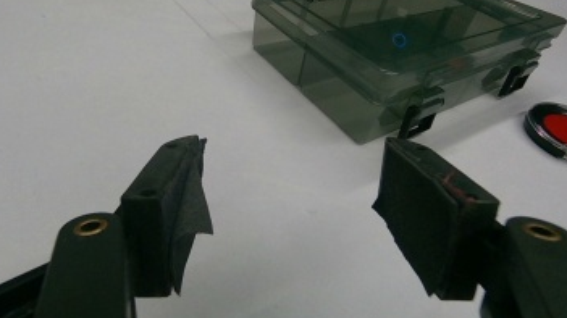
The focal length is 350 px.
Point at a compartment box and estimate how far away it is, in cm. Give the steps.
Location: (393, 44)
Opposite edges: (275, 66), (550, 41)
Apparent size = √((550 - 275)² + (66 - 41)²) = 276 px
True size ≈ 19.9 cm
Depth = focal length × true size / apparent size = 350 × 19.9 / 276 = 25.2 cm
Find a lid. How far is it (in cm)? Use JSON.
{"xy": [562, 128], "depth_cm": 23.5}
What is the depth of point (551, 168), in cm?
21.6
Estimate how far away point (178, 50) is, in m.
0.262
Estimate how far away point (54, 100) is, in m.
0.204
